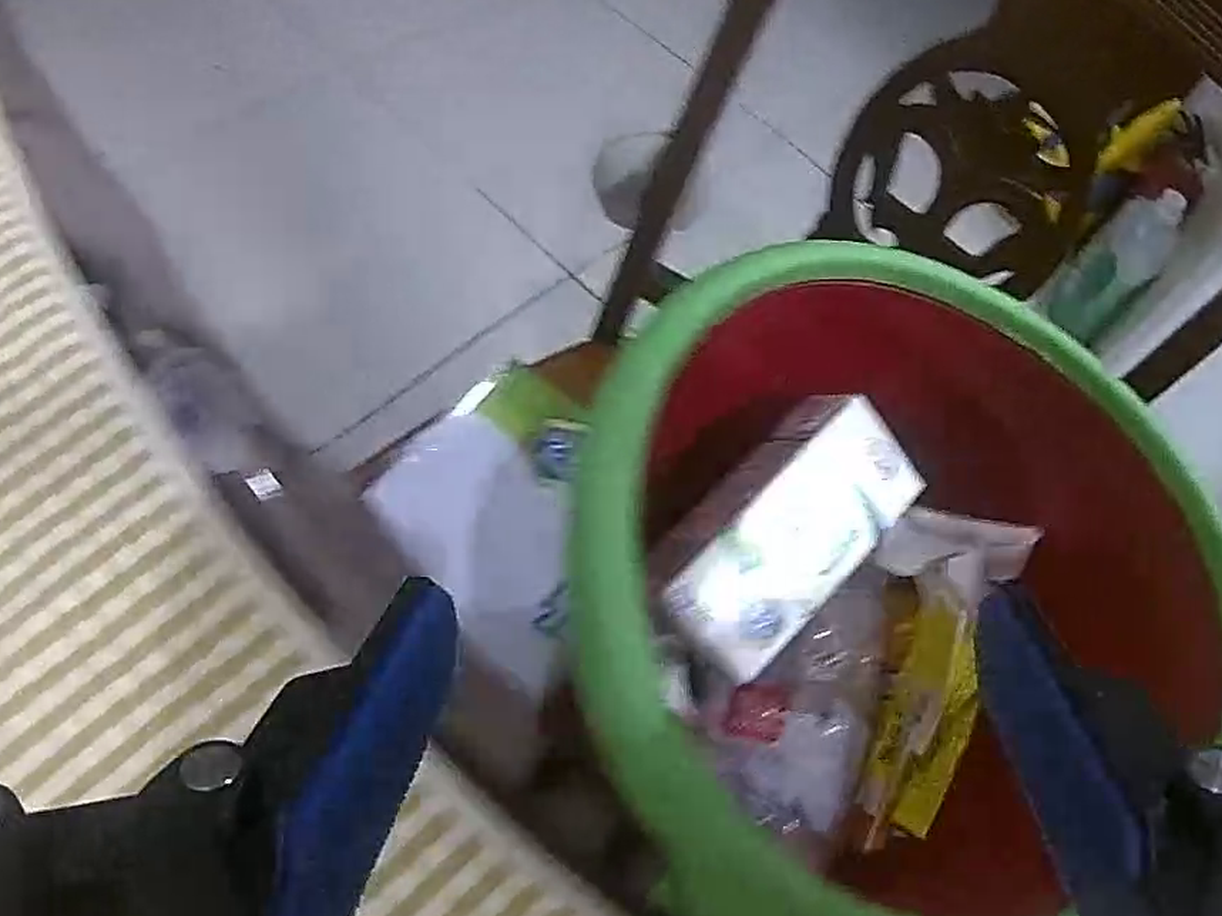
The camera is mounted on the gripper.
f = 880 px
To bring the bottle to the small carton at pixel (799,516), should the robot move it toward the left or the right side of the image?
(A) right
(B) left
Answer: B
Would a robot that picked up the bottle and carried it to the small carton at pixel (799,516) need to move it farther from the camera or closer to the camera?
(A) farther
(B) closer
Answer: B
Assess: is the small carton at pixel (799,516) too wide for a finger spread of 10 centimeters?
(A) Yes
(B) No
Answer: B
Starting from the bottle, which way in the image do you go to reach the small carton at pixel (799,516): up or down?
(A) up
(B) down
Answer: B
